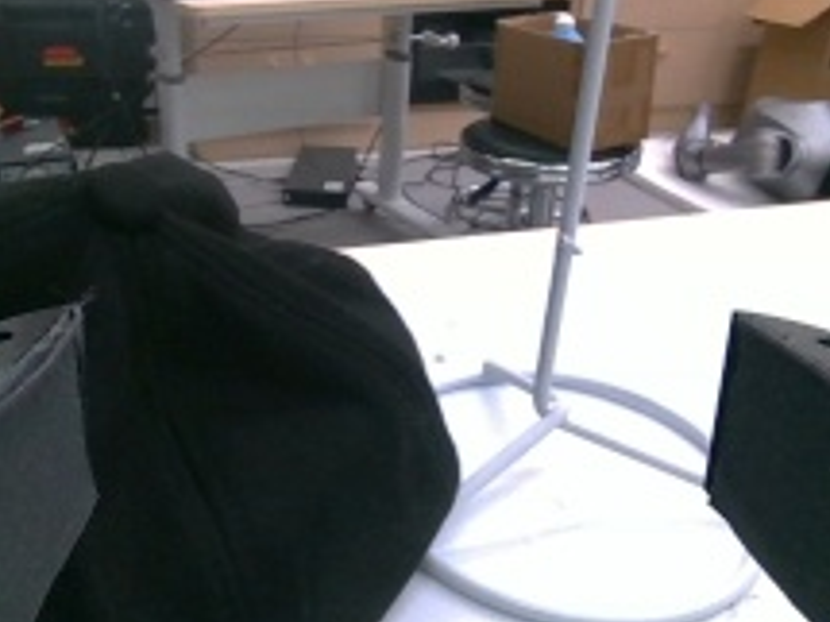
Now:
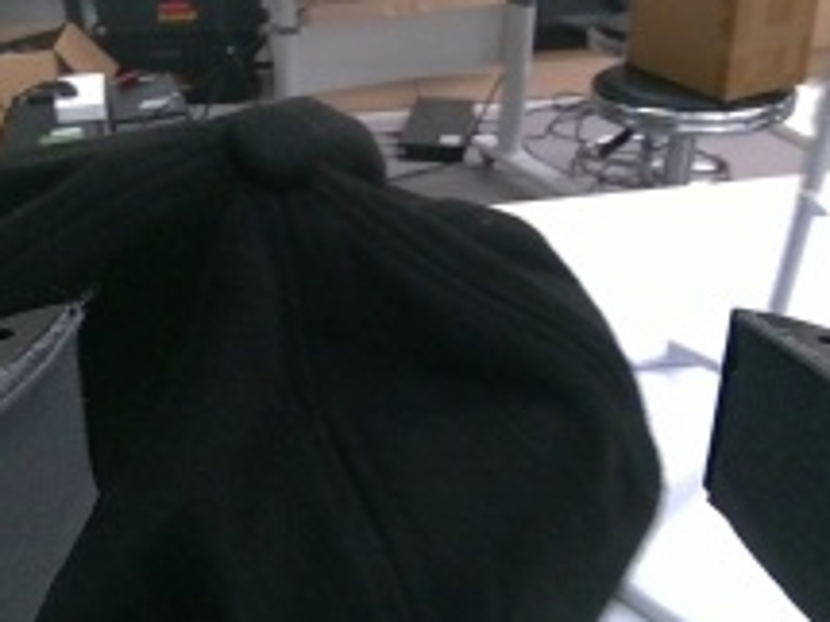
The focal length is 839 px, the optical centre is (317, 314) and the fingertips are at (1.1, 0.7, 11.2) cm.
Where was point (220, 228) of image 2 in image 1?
[80, 265]
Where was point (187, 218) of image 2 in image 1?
[52, 256]
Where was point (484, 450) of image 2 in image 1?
[299, 442]
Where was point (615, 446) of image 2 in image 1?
[409, 438]
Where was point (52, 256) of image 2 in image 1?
out of view
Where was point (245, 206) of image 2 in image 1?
[100, 246]
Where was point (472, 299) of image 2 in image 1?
[292, 322]
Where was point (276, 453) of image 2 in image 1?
[125, 447]
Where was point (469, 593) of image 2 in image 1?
[283, 555]
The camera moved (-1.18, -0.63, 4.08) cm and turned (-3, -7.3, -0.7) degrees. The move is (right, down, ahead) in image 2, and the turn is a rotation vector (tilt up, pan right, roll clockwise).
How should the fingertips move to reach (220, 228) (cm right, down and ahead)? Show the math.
Same point in image 1: (80, 265)
Lens distortion: small
Corrected for the turn = (80, 265) rotated by (3, 7.3, 0.7) degrees = (192, 220)
Shift in x = 192 - 220 = -28 px
Pixels from centre = 192 - 317 = -125 px
Depth = (focal length * move right - pixels from centre * move ahead) / shift = (839 * (-1.18) - (-125) * 4.08) / (-28) = (-990.02 - (-510)) / (-28) = -480.02 / (-28) = 17.1 cm
Right of the camera = (x - centre x) * depth / focal length = (220 - 317) * 17.1 / 839 = -2.0 cm
Down from the camera = (y - centre y) * depth / focal length = (228 - 314) * 17.1 / 839 = -1.8 cm
From the fingertips = (right, down, depth) - fingertips = (-2.0, -1.8, 17.1) - (1.1, 0.7, 11.2) = (-3.1, -2.5, 5.9) cm
If I closed now, would that point be between the fingertips? no
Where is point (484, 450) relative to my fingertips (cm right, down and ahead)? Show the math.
Same point in image 1: (299, 442)
Lens distortion: small
Corrected for the turn = (299, 442) rotated by (3, 7.3, 0.7) degrees = (405, 398)
Shift in x = 405 - 484 = -79 px
Pixels from centre = 405 - 317 = 88 px
Depth = (focal length * move right - pixels from centre * move ahead) / shift = (839 * (-1.18) - 88 * 4.08) / (-79) = (-990.02 - 359.04) / (-79) = -1349.06 / (-79) = 17.1 cm
Right of the camera = (x - centre x) * depth / focal length = (484 - 317) * 17.1 / 839 = 3.4 cm
Down from the camera = (y - centre y) * depth / focal length = (450 - 314) * 17.1 / 839 = 2.8 cm
From the fingertips = (right, down, depth) - fingertips = (3.4, 2.8, 17.1) - (1.1, 0.7, 11.2) = (2.3, 2.1, 5.9) cm
If I closed now, would that point be between the fingertips? no
